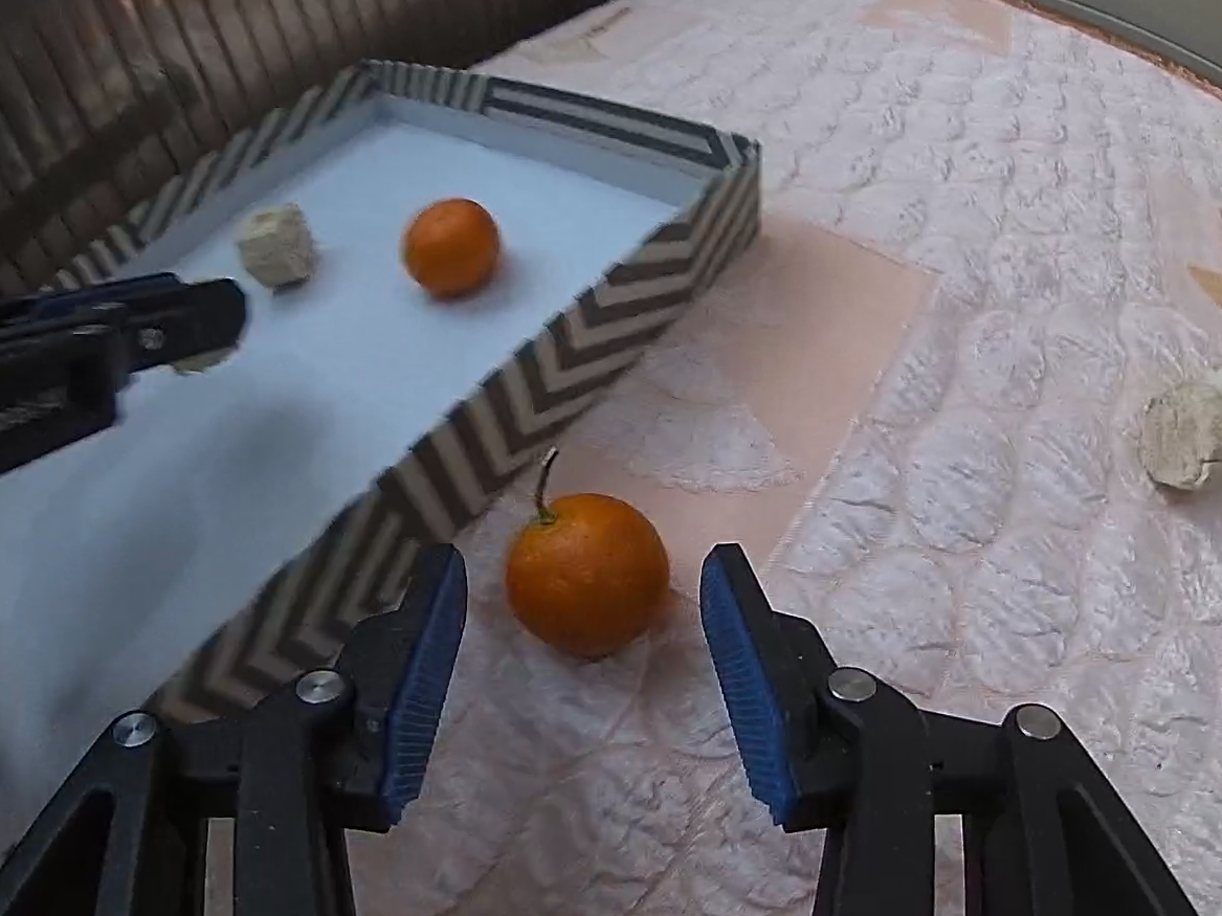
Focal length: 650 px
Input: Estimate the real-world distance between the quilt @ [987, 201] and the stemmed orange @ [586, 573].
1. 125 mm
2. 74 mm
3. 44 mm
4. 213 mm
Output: 4
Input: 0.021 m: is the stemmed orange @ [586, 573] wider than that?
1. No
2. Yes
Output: 2
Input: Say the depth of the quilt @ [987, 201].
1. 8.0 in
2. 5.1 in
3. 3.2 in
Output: 1
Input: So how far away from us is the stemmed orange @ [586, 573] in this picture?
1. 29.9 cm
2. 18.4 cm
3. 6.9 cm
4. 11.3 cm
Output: 4
